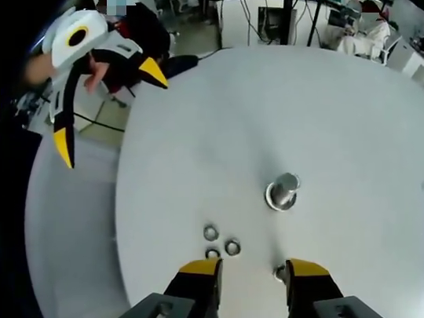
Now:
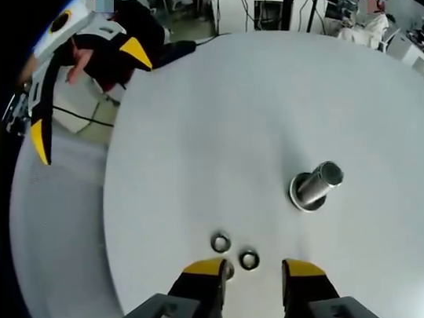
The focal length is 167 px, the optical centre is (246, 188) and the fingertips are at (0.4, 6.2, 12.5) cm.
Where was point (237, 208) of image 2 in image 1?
[223, 206]
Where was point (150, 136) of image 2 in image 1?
[157, 143]
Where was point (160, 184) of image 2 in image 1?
[164, 185]
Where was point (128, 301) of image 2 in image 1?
[133, 290]
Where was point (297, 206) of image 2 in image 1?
[271, 206]
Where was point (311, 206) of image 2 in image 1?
[283, 206]
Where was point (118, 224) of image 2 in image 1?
[128, 220]
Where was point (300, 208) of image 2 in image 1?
[273, 208]
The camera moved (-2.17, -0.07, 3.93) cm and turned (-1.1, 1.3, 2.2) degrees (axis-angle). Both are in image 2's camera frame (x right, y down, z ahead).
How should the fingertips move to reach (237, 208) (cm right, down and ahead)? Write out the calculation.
Same point in image 1: (223, 206)
Lens distortion: small
With the camera's turn undone = (223, 206) rotated by (1.1, -1.3, -2.2) degrees = (220, 204)
Parallax in x = 220 - 237 = -17 px
Pixels from centre = 220 - 246 = -26 px
Depth = (focal length * move right - pixels from centre * move ahead) / parallax = (167 * (-2.17) - (-26) * 3.93) / (-17) = (-362.39 - (-102.18)) / (-17) = -260.21 / (-17) = 15.3 cm
Right of the camera = (x - centre x) * depth / focal length = (237 - 246) * 15.3 / 167 = -0.8 cm
Down from the camera = (y - centre y) * depth / focal length = (208 - 188) * 15.3 / 167 = 1.8 cm
From the fingertips = (right, down, depth) - fingertips = (-0.8, 1.8, 15.3) - (0.4, 6.2, 12.5) = (-1.2, -4.4, 2.8) cm
Is that point where the fingertips would close? no
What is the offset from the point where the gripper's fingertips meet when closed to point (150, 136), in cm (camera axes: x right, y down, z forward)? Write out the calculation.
Same point in image 1: (157, 143)
Lens distortion: too large to triangulate
Depth by eye ≈ 18.6 cm
Right of the camera ≈ -12.7 cm
Down from the camera ≈ -6.9 cm
From the fingertips = (right, down, depth) - fingertips = (-12.7, -6.9, 18.6) - (0.4, 6.2, 12.5) = (-13.1, -13.1, 6.1) cm
Is that point where the fingertips would close? no
